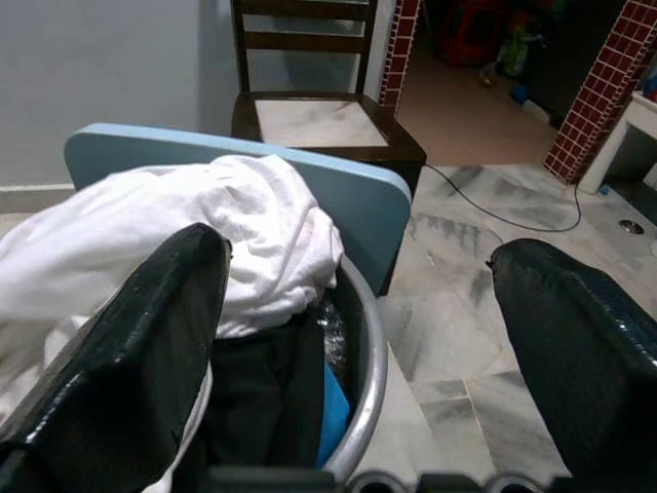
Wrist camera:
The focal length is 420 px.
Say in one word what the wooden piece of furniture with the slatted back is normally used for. Sitting
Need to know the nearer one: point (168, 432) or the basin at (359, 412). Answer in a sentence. Pretty sure it's point (168, 432).
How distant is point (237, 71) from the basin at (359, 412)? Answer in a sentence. It's about 1008mm.
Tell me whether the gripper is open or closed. It is open
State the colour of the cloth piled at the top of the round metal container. White
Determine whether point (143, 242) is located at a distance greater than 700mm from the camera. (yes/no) no
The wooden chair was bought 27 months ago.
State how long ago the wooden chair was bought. 27 months ago
